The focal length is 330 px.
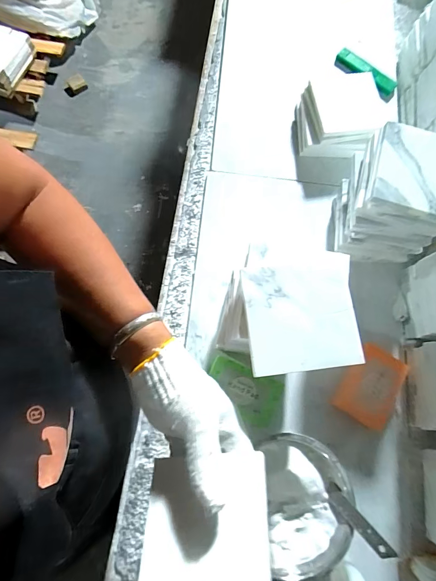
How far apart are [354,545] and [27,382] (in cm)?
44.7

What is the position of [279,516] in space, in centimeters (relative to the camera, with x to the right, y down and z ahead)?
(7.2, 26.6, 39.1)

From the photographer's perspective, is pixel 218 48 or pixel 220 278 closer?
pixel 220 278

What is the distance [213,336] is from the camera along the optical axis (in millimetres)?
454

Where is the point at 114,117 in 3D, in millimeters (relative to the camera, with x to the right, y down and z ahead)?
(-406, -679, 1301)

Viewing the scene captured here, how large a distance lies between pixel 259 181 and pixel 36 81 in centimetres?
113.7

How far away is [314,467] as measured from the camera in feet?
1.281

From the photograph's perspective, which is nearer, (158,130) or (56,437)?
(56,437)

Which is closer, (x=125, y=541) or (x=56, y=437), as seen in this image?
(x=56, y=437)

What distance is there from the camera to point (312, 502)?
1.276 feet

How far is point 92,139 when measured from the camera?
129.9 cm

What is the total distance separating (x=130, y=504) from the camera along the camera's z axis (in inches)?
16.21

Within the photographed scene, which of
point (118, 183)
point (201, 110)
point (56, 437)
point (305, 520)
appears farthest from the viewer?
point (118, 183)

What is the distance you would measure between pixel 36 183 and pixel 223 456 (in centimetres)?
29.2

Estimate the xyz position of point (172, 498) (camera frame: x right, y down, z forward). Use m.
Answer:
(-0.039, 0.177, 0.283)

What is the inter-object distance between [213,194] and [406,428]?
0.419 metres

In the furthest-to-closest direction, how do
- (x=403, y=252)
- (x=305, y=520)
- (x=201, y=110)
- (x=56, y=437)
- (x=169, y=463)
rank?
(x=201, y=110) → (x=403, y=252) → (x=305, y=520) → (x=169, y=463) → (x=56, y=437)

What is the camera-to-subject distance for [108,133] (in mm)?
1300

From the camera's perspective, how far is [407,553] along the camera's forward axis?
1.312 ft

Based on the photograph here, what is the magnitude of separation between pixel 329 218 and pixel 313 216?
2.4 centimetres

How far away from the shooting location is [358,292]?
0.463 metres

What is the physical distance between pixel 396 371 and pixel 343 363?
0.170 m

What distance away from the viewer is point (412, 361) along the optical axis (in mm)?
433
